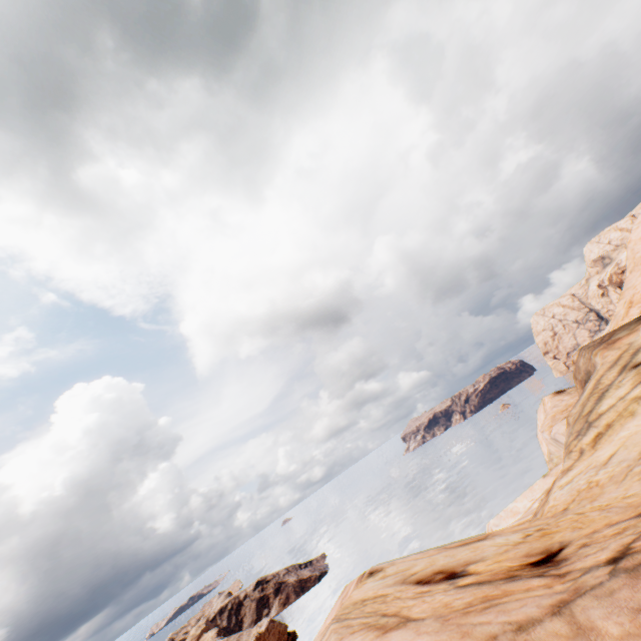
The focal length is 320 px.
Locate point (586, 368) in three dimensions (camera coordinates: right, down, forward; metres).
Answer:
(12.07, 2.16, 14.55)

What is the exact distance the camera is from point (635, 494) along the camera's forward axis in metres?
5.61

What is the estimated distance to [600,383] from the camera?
11.9m

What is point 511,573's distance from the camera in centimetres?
461

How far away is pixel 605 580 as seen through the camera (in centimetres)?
339

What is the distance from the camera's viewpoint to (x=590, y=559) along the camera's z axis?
4031 mm

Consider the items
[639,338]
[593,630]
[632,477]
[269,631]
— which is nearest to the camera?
[593,630]

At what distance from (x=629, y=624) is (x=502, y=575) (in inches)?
81.8

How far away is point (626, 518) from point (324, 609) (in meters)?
94.6

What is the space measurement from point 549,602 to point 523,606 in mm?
268

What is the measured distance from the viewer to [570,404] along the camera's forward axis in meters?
25.6

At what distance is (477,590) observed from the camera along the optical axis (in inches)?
172

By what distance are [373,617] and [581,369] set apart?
1577 cm

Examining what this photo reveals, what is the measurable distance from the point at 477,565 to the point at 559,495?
4361 millimetres

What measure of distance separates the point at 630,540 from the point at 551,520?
3.49 meters

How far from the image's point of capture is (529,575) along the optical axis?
4.33 metres

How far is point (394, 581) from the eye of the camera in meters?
6.00

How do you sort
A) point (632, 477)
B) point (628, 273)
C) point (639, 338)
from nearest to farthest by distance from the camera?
point (632, 477)
point (639, 338)
point (628, 273)

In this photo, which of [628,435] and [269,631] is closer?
[628,435]

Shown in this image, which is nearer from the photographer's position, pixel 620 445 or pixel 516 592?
pixel 516 592

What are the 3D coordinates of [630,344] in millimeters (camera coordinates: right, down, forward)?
(11908, 904, 12312)

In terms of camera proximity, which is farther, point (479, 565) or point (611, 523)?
point (479, 565)

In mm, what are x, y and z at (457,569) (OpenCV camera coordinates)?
(2373, 4320, 5562)
